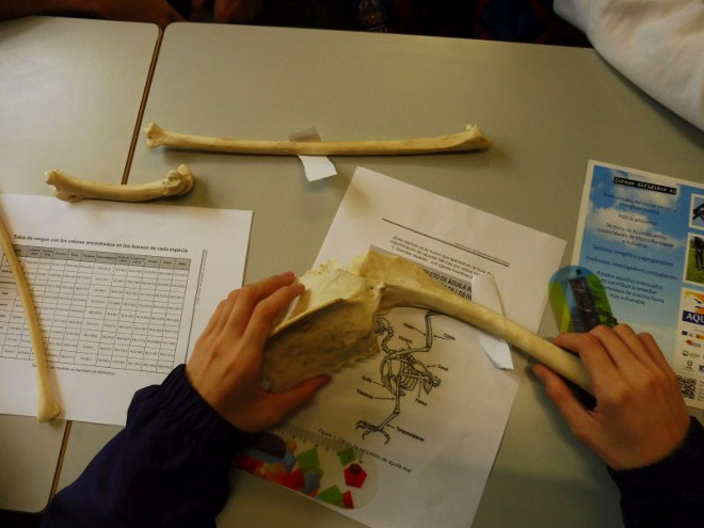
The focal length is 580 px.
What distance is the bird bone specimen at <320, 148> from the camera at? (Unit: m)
Its depth is about 0.577 metres.
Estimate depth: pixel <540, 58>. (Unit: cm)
The depth is 60.8 centimetres.
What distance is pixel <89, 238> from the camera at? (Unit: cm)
That's 56.7 centimetres.
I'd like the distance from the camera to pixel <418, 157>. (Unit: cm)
58.8 centimetres or so.
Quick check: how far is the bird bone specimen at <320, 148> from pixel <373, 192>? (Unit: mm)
Straight line: 68 millimetres.
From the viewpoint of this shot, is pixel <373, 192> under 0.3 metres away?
No
